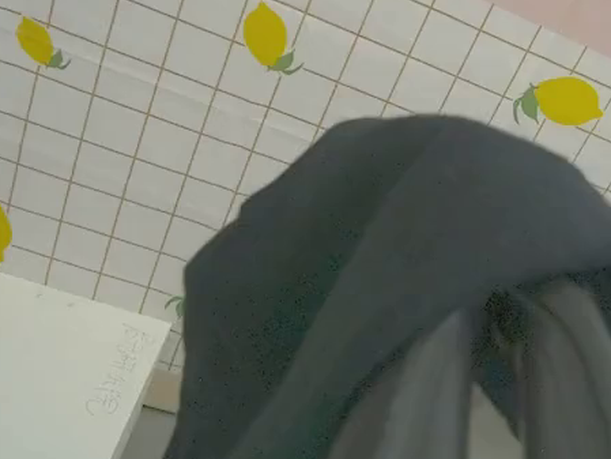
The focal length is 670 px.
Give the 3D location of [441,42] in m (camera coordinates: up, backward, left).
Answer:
(0.169, -0.581, -0.119)

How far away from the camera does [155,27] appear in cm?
61.0

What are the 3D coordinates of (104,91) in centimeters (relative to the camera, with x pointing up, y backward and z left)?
(12.8, -65.2, 18.1)

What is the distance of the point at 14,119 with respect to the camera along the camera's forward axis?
68.0cm

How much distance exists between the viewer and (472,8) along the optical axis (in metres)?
0.56

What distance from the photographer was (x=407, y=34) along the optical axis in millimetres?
581

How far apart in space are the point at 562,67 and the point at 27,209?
543 mm

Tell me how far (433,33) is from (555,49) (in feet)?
0.38

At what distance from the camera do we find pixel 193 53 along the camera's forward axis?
61.9 centimetres

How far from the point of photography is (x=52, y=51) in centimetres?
63.5

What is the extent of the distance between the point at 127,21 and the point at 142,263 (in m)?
0.26

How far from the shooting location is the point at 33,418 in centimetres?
68.2

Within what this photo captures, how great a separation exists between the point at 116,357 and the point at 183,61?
316mm

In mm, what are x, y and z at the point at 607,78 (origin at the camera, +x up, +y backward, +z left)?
(140, -577, -280)

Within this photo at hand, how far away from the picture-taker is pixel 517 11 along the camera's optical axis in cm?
55.5

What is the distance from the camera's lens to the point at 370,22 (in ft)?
1.90
